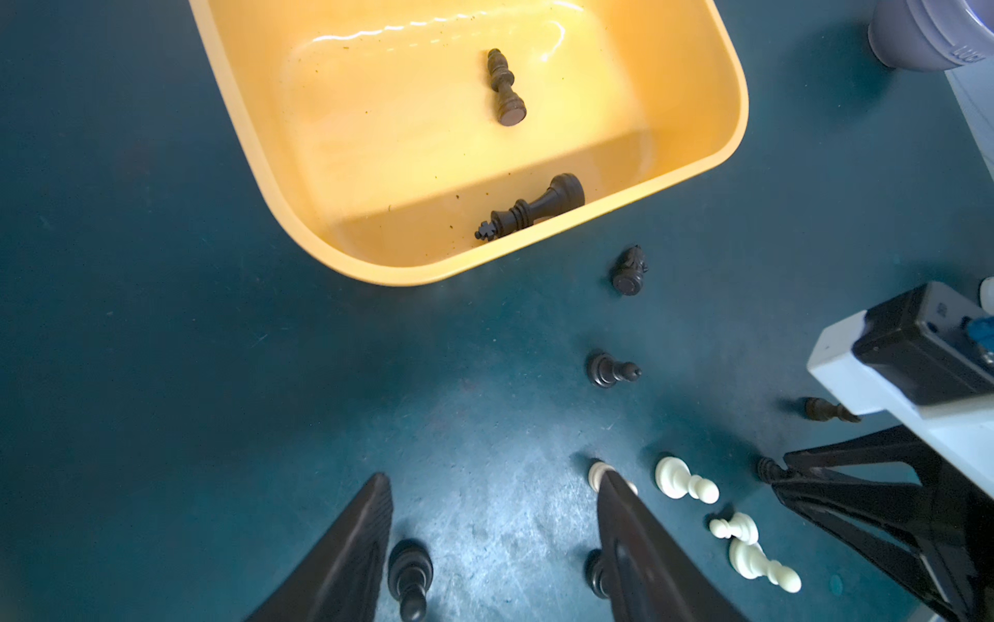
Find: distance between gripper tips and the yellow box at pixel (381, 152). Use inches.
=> 6.7 inches.
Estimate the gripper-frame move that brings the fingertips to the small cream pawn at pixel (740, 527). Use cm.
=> Using the gripper's own axes, the move from the fingertips to the small cream pawn at pixel (740, 527) is 14.9 centimeters right, 11.9 centimeters down and 6.7 centimeters forward.
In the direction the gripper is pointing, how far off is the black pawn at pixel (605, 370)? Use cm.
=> 10.0 centimeters in the pointing direction.
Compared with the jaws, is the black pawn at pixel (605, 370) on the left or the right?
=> right
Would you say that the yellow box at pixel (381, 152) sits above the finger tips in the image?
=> Yep.
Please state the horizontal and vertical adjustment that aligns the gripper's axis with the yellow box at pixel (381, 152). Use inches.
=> The sideways and vertical offset from the gripper's axis to the yellow box at pixel (381, 152) is 2.4 inches left and 2.8 inches up.
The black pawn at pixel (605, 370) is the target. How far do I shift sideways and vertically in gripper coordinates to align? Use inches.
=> In the gripper's frame, pointing the fingers straight at the black pawn at pixel (605, 370) calls for a shift of 2.6 inches right and 1.4 inches down.
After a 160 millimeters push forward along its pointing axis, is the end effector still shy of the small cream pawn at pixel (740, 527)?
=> Nope.
